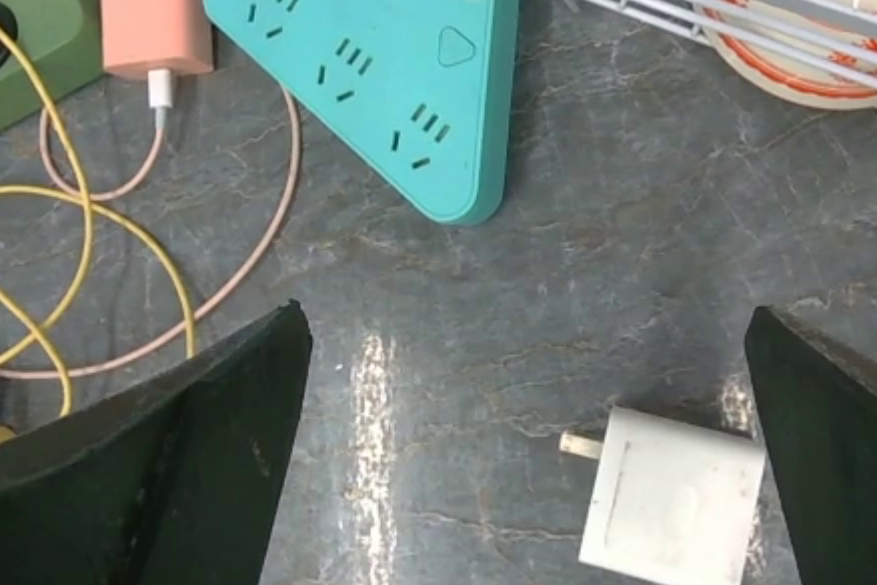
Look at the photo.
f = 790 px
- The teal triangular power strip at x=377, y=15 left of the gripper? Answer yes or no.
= yes
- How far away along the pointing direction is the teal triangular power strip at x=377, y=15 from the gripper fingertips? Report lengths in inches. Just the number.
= 6.9
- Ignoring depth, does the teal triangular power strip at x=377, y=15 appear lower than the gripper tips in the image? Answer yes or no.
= no
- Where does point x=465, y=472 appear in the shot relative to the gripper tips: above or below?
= below
